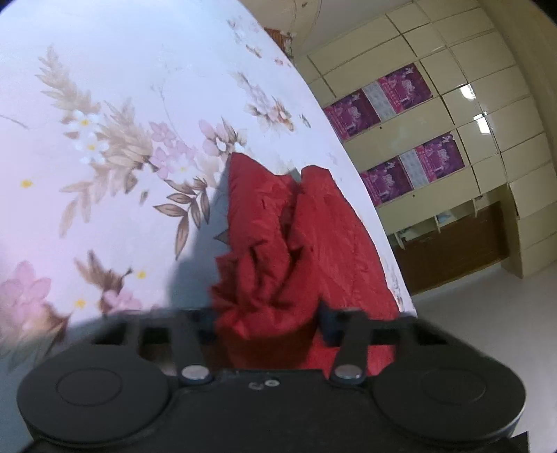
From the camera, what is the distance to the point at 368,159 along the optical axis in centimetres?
239.4

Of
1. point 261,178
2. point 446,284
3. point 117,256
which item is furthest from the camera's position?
point 446,284

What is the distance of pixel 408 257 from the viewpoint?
305.9 cm

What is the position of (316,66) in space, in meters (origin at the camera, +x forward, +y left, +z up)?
(2.167, -0.425, 1.698)

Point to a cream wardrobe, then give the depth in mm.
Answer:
(434, 115), 1934 mm

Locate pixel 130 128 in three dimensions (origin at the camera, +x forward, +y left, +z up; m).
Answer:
(0.144, 0.096, 0.072)

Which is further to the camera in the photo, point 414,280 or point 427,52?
point 414,280

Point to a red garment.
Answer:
[334, 237]

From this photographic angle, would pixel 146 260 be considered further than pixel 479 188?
No

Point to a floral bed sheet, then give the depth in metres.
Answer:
[122,104], 0.143 metres

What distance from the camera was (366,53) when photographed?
6.337 feet

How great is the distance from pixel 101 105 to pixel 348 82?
2.60m

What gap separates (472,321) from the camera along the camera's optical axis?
2.24m

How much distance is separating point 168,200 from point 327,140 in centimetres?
51.0

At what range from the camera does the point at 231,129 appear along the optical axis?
0.817 ft

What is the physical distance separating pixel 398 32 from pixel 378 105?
0.84 meters

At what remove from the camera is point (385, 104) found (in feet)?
6.89

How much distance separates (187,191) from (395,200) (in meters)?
2.65

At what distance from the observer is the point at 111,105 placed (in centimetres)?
13.5

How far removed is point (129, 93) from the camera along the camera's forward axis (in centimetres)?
15.1
